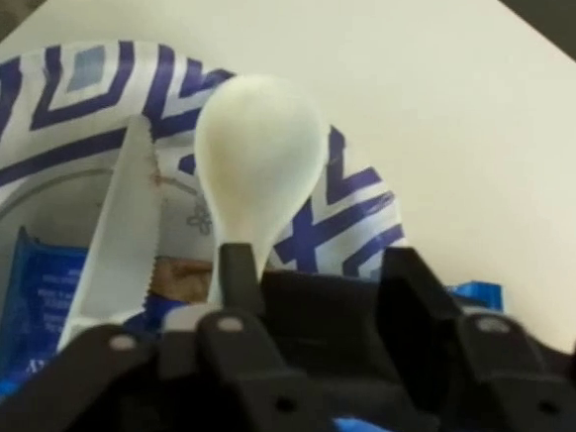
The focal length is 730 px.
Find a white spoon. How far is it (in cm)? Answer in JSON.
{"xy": [253, 146], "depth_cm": 20.3}
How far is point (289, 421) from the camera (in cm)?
9.3
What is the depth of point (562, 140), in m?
0.295
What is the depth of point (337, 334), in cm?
17.7
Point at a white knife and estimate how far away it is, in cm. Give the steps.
Pixel: (123, 238)
Endpoints: (94, 231), (158, 251)
Apparent size = √((158 − 94)² + (251 − 231)²) = 67 px
True size ≈ 1.7 cm
Depth = focal length × true size ÷ apparent size = 730 × 1.7 ÷ 67 = 18.5 cm
